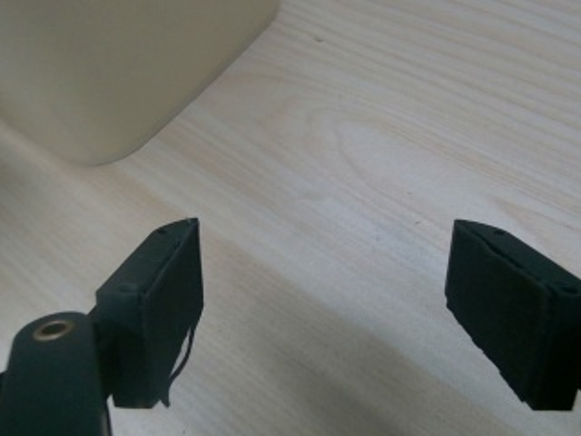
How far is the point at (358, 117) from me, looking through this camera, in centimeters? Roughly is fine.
17
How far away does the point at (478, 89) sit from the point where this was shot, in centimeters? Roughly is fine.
17
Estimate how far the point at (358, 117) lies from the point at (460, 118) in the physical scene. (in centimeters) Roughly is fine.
4
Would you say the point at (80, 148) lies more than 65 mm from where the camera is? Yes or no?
Yes.
